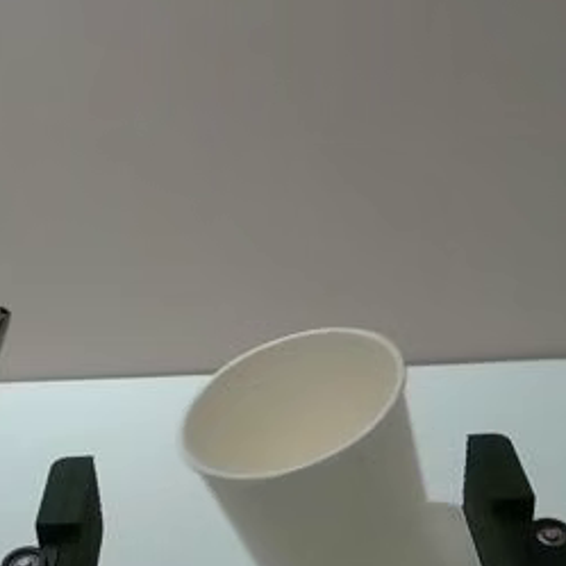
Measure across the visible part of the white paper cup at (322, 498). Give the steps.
Physical size ≈ 7.1 cm
Endpoints: (228, 517), (420, 480)
Size in pixels = √((420 − 228)² + (517 − 480)²) = 196 px
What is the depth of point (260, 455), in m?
0.368
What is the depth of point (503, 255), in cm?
46.3
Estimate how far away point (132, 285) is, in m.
0.578
